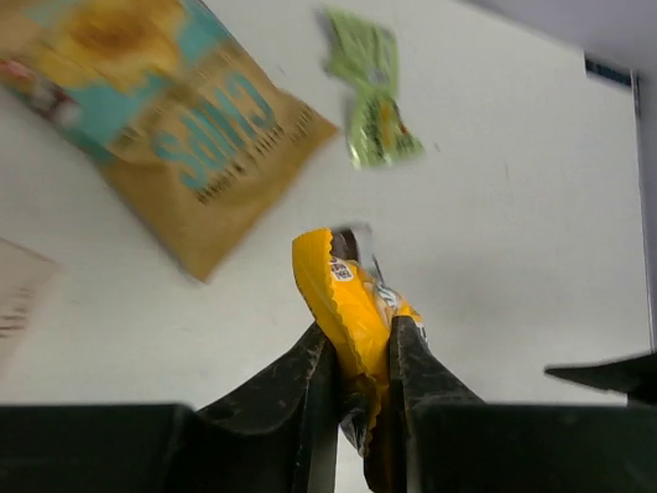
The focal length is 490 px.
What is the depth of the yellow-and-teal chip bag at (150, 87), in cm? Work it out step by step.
Actual size ≈ 15.7 cm
Edges: (86, 154), (217, 18)
Size in pixels = sqrt((217 - 86)^2 + (154 - 18)^2) = 189 px
Distance = focal length * actual size / size in pixels = 490 * 15.7 / 189 = 40.7 cm
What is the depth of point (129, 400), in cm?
41.9
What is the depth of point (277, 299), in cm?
48.7
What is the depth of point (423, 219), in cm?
57.5
